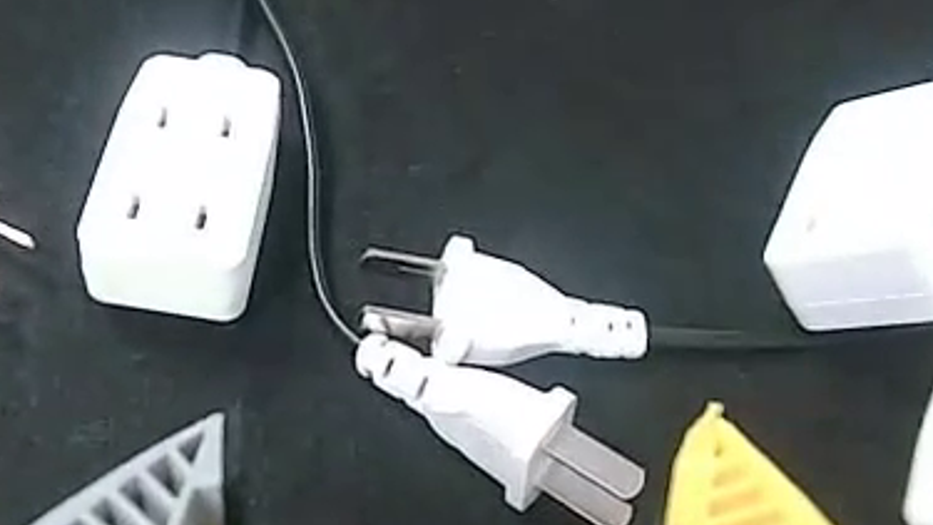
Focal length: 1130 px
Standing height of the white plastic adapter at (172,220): 22 mm.
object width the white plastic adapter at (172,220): 31 mm.
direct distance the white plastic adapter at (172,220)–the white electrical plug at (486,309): 57 mm.
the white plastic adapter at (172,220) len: 51 mm.
